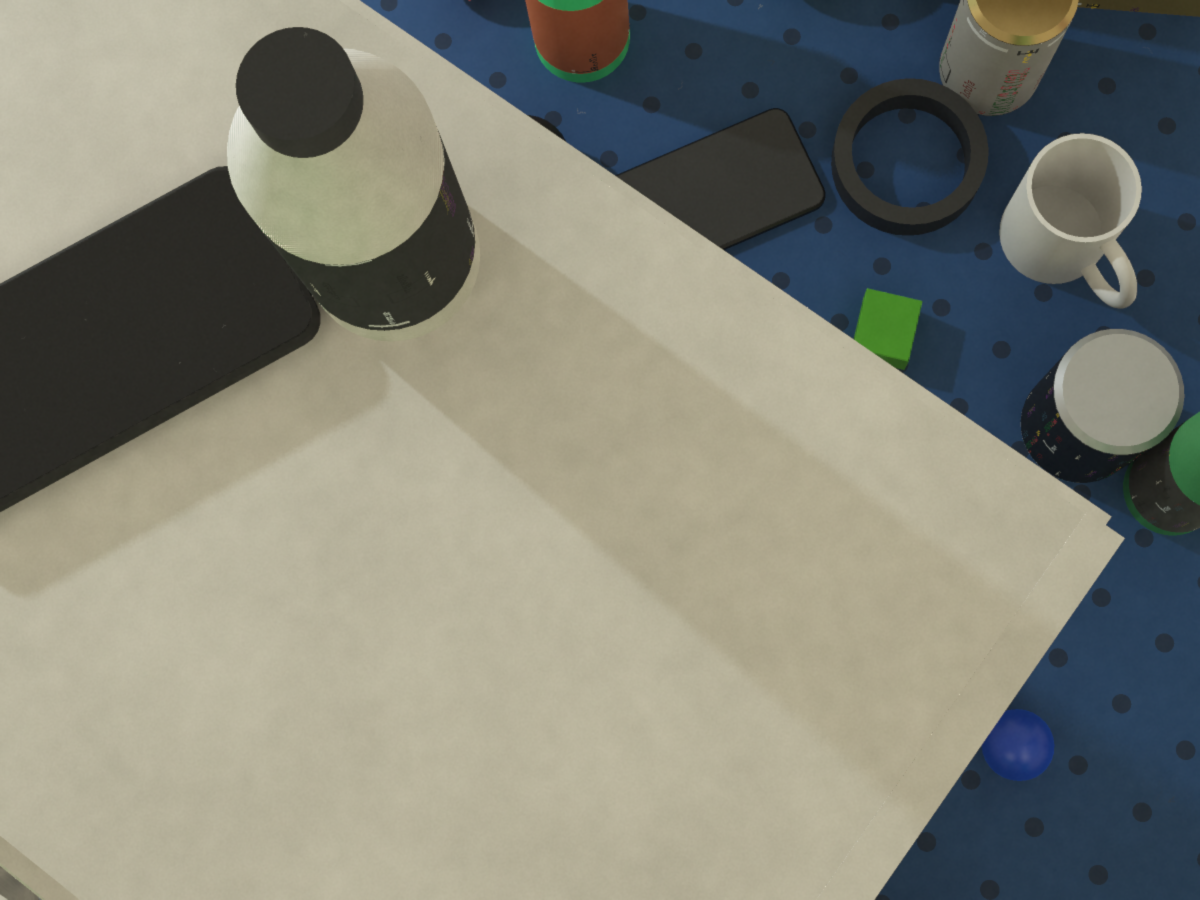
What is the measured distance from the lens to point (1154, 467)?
1026 millimetres

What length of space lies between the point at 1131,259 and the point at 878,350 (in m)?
0.180

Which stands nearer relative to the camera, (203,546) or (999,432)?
(203,546)

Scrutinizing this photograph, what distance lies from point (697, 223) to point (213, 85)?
1.873 feet

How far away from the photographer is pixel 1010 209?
3.597 feet

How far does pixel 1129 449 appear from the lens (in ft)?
3.264

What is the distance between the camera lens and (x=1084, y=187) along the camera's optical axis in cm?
111.8

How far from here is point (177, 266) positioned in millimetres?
580

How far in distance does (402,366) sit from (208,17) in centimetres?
14.3

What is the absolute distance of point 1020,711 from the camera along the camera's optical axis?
1.049 meters

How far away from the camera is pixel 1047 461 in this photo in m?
1.079

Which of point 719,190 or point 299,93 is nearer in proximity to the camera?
point 299,93

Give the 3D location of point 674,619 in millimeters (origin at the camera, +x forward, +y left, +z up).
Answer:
(559, -24, -54)

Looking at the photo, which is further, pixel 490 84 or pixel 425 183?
pixel 490 84

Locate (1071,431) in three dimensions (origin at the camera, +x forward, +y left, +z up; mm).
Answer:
(1000, -270, 11)

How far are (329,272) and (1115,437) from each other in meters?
0.620

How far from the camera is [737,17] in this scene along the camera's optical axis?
3.831 feet
